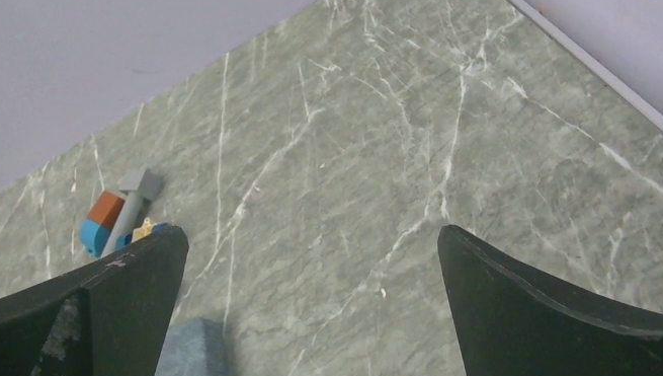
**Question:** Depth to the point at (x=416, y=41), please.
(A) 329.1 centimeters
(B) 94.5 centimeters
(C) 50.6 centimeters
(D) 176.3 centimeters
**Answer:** C

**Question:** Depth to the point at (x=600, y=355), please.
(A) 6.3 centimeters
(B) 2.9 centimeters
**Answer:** A

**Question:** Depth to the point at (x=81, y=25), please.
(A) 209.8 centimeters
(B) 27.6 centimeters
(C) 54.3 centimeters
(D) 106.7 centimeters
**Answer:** C

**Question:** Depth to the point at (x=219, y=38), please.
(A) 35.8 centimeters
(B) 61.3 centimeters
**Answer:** B

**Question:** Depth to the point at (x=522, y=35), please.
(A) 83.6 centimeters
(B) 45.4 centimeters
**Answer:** B

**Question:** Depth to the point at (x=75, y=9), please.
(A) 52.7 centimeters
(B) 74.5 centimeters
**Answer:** A

